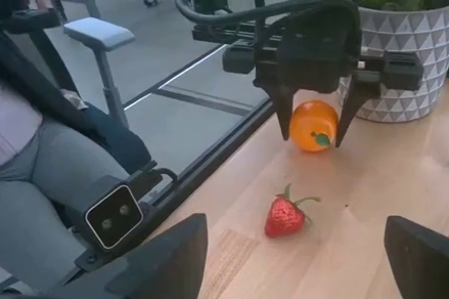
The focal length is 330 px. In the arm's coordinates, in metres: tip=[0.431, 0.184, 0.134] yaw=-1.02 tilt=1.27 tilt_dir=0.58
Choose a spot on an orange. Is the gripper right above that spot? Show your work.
Orange: at (313, 125)
Going straight down, the gripper lands: below the picture
Error right in the picture ≈ 0.031 m
Error up in the picture ≈ 0.232 m
Picture right, in the arm's axes = (cos(yaw), sin(yaw)) = (cos(-1.02), sin(-1.02)) = (0.523, -0.852)
Picture up, in the arm's axes = (-sin(yaw), cos(yaw)) = (0.852, 0.523)
Move = error right · picture right + error up · picture up = 0.031 · (0.523, -0.852) + 0.232 · (0.852, 0.523) = (0.214, 0.095) m
Goal = tip + move = (0.431, 0.184) + (0.214, 0.095) = (0.645, 0.279) m
Distance to move = √(0.214² + 0.095²) = 0.234 m
Lined up (within 0.02 m)? 0.234 ≥ 0.02, so no
